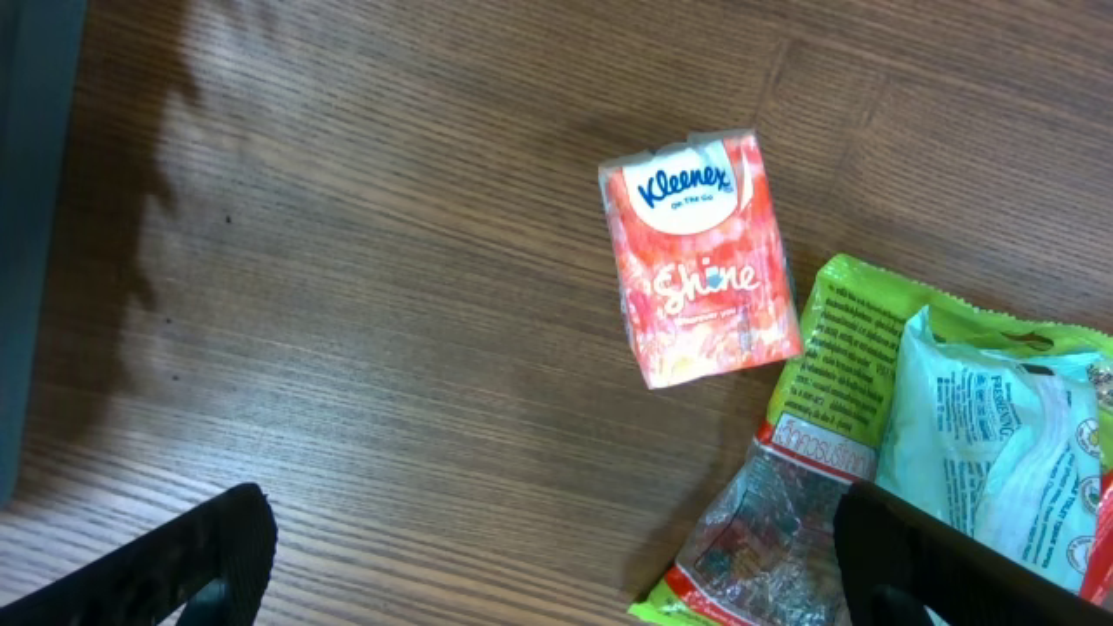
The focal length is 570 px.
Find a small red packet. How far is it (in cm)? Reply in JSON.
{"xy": [708, 312], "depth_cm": 18.0}
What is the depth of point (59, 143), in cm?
19.4
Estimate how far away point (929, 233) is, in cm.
21.0
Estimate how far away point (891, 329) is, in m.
0.200
